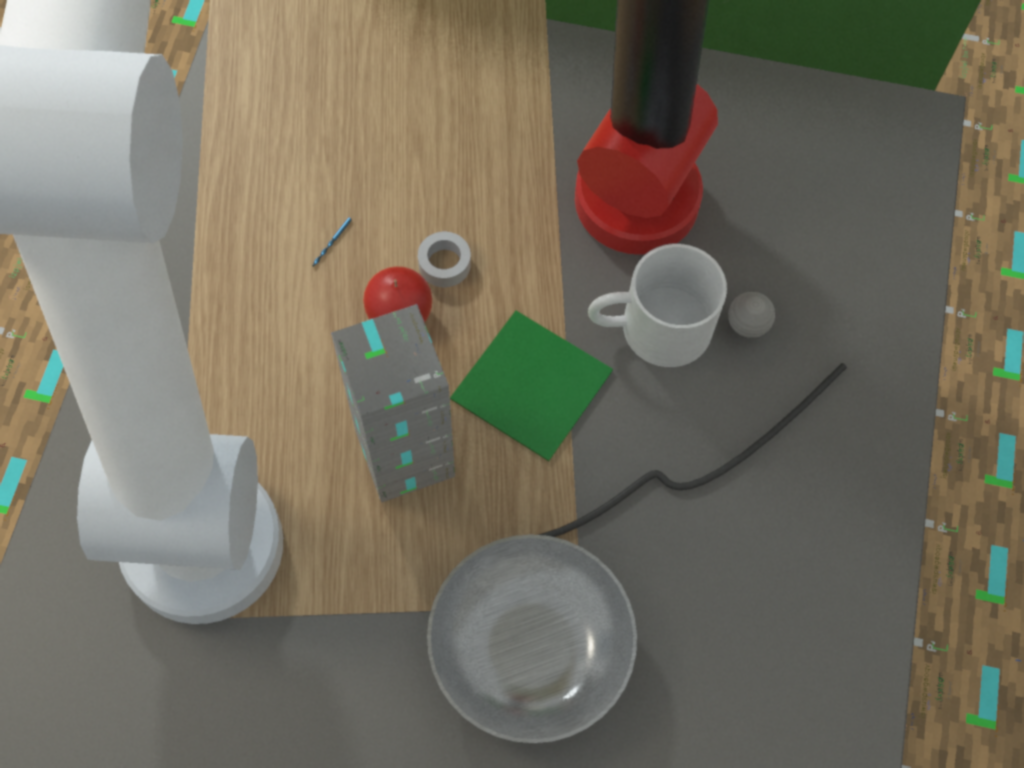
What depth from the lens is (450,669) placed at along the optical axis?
3.614ft

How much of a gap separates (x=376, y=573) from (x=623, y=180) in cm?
41.1

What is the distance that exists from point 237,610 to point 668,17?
59.9cm

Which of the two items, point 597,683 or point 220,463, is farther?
point 597,683

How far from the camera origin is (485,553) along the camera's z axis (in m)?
1.13

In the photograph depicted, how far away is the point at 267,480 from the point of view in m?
1.19

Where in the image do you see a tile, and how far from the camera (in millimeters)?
(531, 385), 1224 millimeters

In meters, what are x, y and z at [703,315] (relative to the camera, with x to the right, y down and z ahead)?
(0.181, -0.065, 1.257)

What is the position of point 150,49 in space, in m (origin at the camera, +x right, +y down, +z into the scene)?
(-0.656, -0.607, 2.417)

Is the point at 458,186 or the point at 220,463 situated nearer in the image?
the point at 220,463

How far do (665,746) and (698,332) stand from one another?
0.36m

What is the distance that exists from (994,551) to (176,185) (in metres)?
1.64

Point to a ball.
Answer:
[751,314]

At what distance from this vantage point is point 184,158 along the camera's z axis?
4.336ft

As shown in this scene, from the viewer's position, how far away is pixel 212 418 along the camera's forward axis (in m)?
1.21

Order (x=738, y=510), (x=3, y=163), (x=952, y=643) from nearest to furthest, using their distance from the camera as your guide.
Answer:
(x=3, y=163), (x=738, y=510), (x=952, y=643)

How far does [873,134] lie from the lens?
4.417 ft

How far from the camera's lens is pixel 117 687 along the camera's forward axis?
111.4cm

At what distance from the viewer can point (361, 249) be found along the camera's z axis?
1.28 m
